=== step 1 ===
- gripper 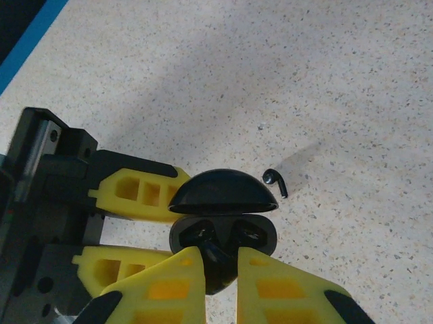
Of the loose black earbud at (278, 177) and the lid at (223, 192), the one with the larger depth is the loose black earbud.
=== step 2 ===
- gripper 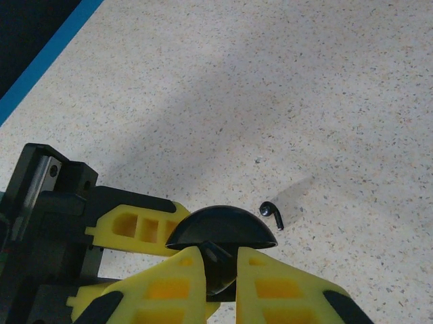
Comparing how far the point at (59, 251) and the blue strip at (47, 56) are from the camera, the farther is the blue strip at (47, 56).
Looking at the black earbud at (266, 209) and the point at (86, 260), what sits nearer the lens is the point at (86, 260).
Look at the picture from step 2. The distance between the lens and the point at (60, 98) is 46 cm.
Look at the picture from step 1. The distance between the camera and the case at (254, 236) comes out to 12 cm.
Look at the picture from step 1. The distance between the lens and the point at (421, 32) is 26 cm.
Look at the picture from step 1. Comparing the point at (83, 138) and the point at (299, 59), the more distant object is the point at (299, 59).
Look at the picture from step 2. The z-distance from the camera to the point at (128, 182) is 35 cm.
